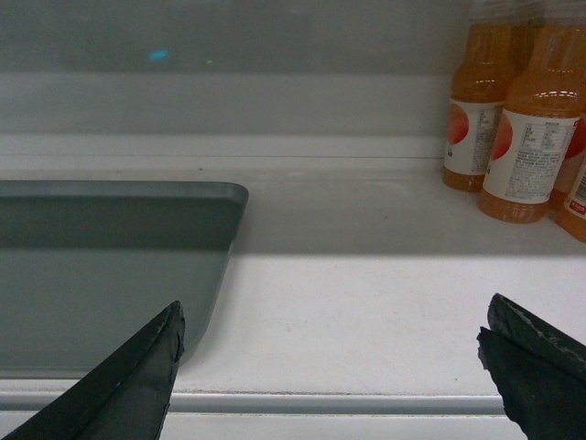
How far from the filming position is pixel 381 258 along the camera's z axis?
0.333 metres

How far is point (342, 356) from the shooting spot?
236 mm

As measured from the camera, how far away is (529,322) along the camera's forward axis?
0.088 m

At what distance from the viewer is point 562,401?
7.4 centimetres

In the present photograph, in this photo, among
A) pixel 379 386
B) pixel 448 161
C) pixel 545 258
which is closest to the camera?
pixel 379 386

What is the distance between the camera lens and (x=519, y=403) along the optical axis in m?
0.086

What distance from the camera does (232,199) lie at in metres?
0.416

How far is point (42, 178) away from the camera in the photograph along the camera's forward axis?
484 mm

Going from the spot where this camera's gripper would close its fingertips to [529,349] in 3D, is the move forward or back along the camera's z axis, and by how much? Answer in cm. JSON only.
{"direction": "back", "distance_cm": 1.9}

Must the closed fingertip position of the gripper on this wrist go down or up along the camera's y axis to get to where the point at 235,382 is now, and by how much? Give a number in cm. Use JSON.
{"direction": "down", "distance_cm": 7.0}

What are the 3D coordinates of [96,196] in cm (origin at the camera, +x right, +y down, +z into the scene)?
(-24.0, -3.7, 42.9)

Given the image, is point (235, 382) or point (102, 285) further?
point (102, 285)

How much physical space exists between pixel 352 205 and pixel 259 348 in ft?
0.754

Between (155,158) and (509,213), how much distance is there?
1.458ft

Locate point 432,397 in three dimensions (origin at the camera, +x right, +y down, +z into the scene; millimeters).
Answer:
(77, 99, 212)

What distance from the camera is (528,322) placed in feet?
0.288

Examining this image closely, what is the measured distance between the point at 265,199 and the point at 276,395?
10.31 inches

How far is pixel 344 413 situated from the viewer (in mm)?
209

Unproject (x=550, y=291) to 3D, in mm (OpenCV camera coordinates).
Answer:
(204, 52, 295)

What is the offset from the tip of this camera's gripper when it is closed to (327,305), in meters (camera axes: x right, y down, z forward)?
(0.012, 0.036, 0.176)

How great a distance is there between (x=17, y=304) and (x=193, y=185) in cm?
20.6

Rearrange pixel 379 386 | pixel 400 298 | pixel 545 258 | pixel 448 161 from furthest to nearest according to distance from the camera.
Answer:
pixel 448 161, pixel 545 258, pixel 400 298, pixel 379 386

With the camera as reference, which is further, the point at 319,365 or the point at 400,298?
the point at 400,298

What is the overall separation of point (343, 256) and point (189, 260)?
137 mm

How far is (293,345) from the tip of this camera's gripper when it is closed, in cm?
15.3

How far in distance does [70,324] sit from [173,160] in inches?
11.69
